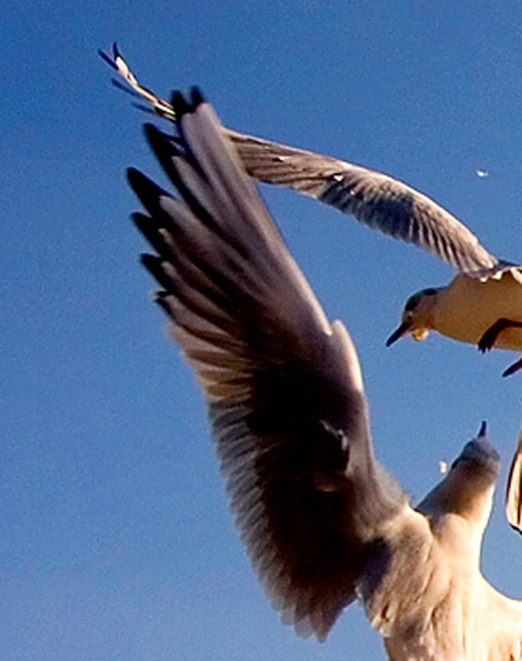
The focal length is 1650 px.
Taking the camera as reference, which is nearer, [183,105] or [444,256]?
[183,105]

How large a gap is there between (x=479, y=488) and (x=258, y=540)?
519 mm

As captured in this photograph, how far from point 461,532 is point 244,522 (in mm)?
478

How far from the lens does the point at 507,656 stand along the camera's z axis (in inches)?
151

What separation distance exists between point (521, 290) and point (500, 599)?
2.63 feet

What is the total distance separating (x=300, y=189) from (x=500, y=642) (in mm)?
1779

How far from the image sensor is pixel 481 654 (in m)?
3.62

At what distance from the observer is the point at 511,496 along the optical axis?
454cm

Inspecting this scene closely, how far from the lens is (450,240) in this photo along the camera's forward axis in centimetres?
480

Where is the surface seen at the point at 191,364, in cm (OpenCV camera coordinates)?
(-14, 7, 337)

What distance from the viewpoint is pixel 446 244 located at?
15.6ft

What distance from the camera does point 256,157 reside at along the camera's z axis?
17.2 feet

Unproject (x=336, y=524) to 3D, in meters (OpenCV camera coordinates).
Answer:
(0.16, 0.41, 3.44)

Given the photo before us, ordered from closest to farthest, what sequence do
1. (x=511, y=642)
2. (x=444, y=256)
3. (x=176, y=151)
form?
(x=176, y=151) < (x=511, y=642) < (x=444, y=256)

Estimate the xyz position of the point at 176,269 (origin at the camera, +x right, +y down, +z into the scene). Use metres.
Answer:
(-0.17, -0.12, 3.27)

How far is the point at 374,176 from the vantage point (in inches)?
207

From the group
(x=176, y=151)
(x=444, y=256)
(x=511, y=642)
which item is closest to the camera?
(x=176, y=151)

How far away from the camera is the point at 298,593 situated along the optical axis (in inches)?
138

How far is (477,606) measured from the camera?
3.56 meters

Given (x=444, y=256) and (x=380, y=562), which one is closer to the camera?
(x=380, y=562)

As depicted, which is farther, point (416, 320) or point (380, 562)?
point (416, 320)

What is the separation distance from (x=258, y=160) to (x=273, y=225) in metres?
1.95

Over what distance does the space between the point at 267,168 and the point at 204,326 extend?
1.87 meters
